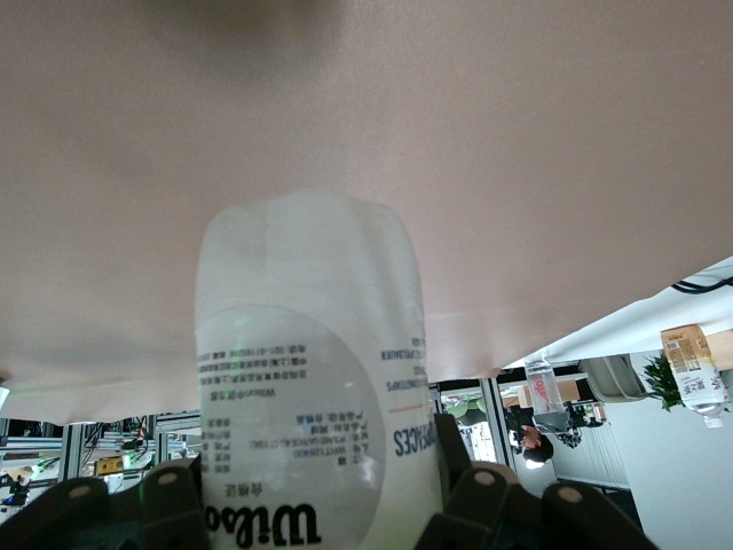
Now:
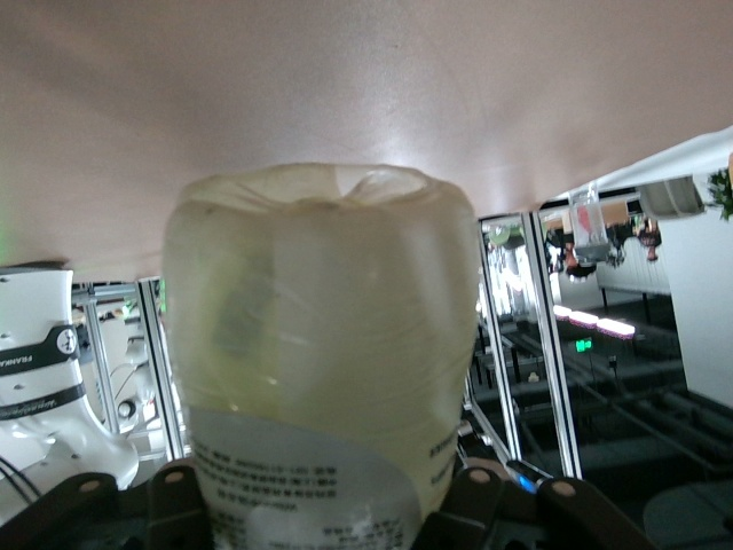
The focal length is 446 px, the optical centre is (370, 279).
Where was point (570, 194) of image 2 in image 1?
[526, 361]
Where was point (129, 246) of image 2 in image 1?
[85, 366]
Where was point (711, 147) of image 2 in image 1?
[643, 319]
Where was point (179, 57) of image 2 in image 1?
[226, 138]
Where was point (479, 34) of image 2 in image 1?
[461, 159]
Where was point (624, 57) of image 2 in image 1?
[568, 202]
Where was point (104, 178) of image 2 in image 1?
[105, 261]
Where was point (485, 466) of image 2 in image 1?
on the gripper
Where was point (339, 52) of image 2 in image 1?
[352, 157]
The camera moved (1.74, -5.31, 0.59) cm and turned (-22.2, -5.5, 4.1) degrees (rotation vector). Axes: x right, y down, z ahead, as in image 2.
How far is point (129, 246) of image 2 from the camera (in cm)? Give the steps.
Match in image 1: (85, 366)
Lens distortion: small
Corrected for the turn = (85, 366) rotated by (22.2, 5.5, -4.1) degrees = (144, 209)
Parallax in y = 209 - 246 = -37 px
Pixels from centre = 209 - 279 = -70 px
Depth = (focal length * move down - pixels from centre * move ahead) / parallax = (446 * (-5.31) - (-70) * 0.59) / (-37) = (-2368.26 - (-41.3)) / (-37) = -2326.96 / (-37) = 62.9 cm
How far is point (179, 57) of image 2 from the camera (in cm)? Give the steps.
Match in image 1: (226, 138)
Lens distortion: small
Corrected for the turn = (226, 138) rotated by (22.2, 5.5, -4.1) degrees = (227, -70)
Parallax in y = -70 - 57 = -127 px
Pixels from centre = -70 - 279 = -349 px
Depth = (focal length * move down - pixels from centre * move ahead) / parallax = (446 * (-5.31) - (-349) * 0.59) / (-127) = (-2368.26 - (-205.91)) / (-127) = -2162.35 / (-127) = 17.0 cm
